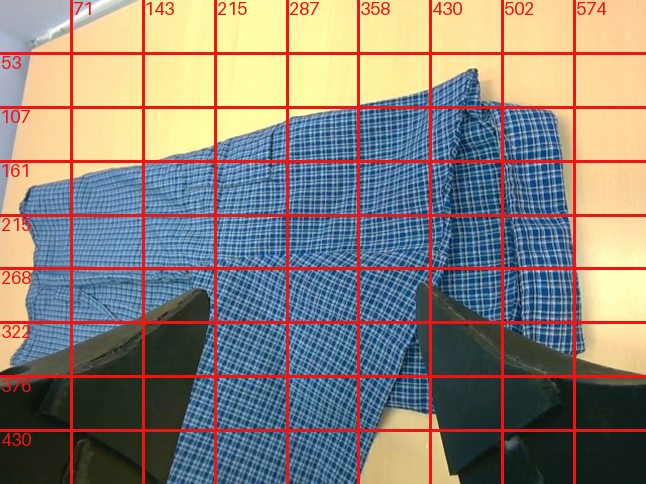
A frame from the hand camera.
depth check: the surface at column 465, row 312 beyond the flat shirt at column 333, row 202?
Nope
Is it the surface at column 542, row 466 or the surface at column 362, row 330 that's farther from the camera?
The surface at column 362, row 330
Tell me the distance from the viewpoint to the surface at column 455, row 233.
28.3 cm
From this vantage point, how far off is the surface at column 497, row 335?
9.5 cm
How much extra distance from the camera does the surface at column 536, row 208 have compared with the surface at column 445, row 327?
14.5 cm
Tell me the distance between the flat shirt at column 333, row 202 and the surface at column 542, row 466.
28.2 cm
